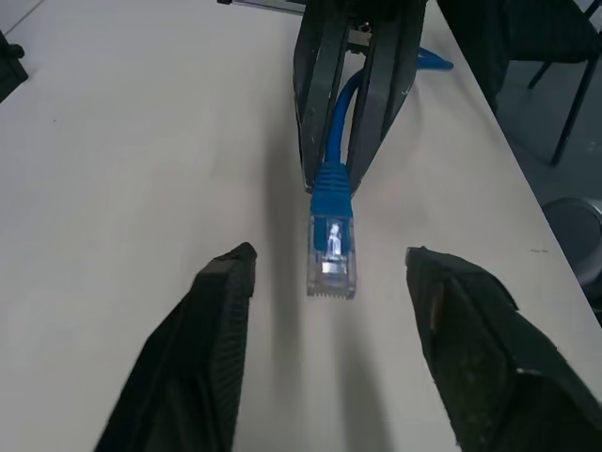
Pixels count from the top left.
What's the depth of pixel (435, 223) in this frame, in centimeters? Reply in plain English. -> Along the camera's viewing axis, pixel (435, 223) is 19.8 cm out.
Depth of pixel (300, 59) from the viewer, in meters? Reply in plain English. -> Looking through the camera, pixel (300, 59) is about 0.113 m away.
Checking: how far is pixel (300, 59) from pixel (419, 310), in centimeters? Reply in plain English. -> Taking depth into account, pixel (300, 59) and pixel (419, 310) are 8.0 cm apart.
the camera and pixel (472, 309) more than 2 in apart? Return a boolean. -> true
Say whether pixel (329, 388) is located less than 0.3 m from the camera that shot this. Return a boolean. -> true
